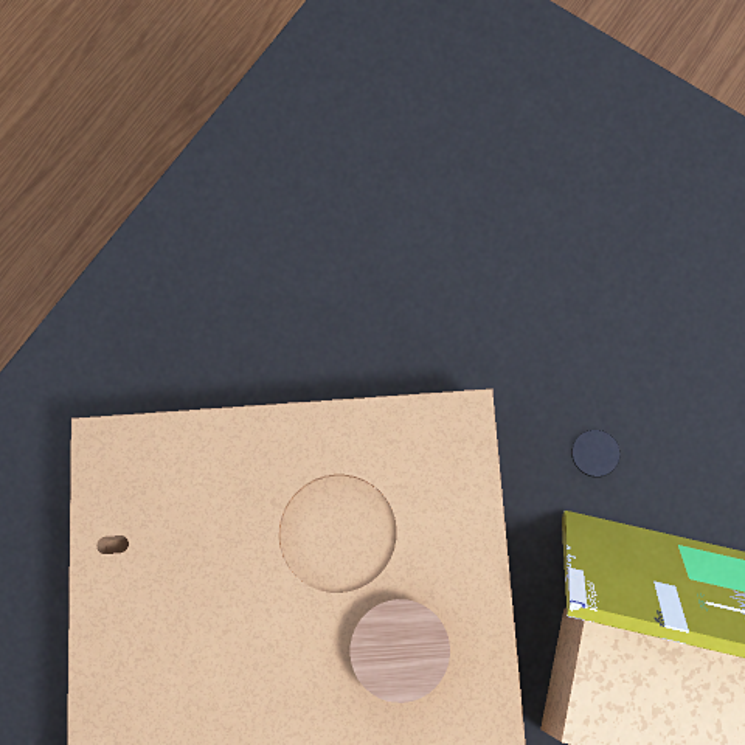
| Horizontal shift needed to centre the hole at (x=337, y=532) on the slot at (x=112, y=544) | 10.4 cm |
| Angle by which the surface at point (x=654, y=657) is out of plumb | 90° |
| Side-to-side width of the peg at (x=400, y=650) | 4.4 cm |
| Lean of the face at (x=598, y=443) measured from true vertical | 90° |
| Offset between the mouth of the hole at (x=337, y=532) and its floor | 0.4 cm |
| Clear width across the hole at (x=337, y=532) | 5.5 cm |
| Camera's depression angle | 75° |
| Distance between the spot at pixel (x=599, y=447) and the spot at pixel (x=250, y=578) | 19.1 cm |
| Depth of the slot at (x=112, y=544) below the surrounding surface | 1.5 cm |
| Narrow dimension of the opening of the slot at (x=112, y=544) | 0.8 cm |
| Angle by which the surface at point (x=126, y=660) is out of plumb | 90° |
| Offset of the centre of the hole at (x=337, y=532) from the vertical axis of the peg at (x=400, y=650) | 6.1 cm |
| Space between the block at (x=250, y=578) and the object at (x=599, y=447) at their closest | 4.3 cm |
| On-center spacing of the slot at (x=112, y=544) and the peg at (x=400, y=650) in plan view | 14.2 cm |
